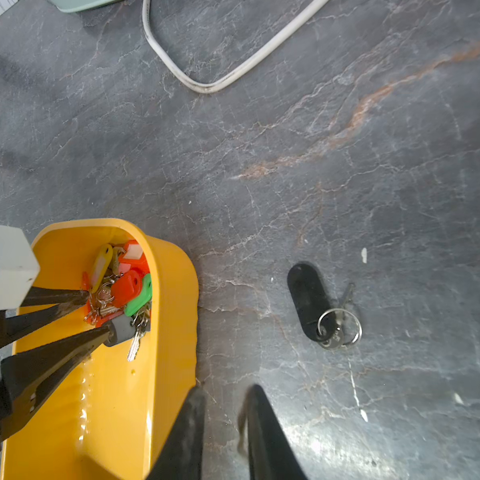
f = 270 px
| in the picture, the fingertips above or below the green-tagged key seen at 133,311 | below |
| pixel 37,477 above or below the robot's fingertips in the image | below |
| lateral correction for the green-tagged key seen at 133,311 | left 8.2 cm |
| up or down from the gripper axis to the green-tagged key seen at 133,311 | down |
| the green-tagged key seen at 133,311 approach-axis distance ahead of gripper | 12.1 cm |
